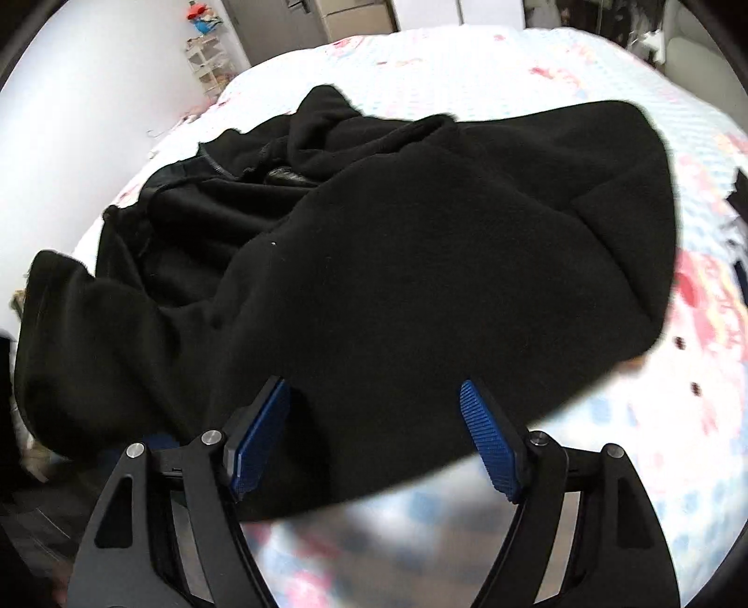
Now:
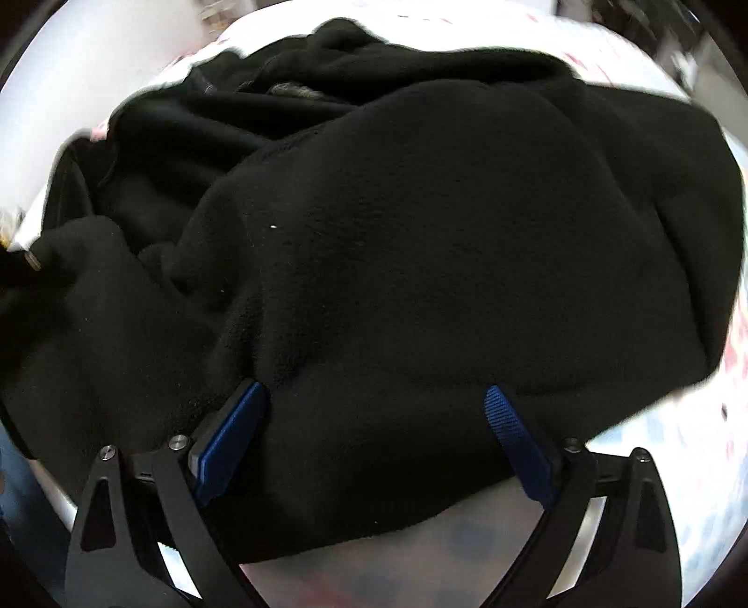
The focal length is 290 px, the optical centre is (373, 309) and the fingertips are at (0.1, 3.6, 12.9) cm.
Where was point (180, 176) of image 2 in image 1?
[208, 250]
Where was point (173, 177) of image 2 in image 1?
[203, 251]
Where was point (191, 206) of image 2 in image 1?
[216, 270]
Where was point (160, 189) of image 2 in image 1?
[194, 258]
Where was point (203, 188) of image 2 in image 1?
[226, 260]
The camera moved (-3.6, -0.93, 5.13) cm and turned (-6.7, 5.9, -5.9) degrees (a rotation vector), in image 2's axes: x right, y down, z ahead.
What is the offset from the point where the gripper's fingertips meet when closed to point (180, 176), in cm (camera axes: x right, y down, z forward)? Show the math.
In image 1: (208, 250)
Lens distortion: too large to triangulate
Depth ≈ 12.0 cm
Right of the camera ≈ -10.5 cm
Down from the camera ≈ -7.3 cm
From the fingertips = (right, down, depth) − fingertips = (-10.5, -7.3, 12.0) − (0.1, 3.6, 12.9) = (-10.6, -10.9, -0.9) cm
Between the fingers? no
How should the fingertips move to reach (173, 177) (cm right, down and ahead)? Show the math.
In image 1: (203, 251)
Lens distortion: too large to triangulate
Depth ≈ 11.9 cm
Right of the camera ≈ -11.0 cm
Down from the camera ≈ -7.3 cm
From the fingertips = (right, down, depth) − fingertips = (-11.0, -7.3, 11.9) − (0.1, 3.6, 12.9) = (-11.1, -10.9, -1.0) cm
Between the fingers? no
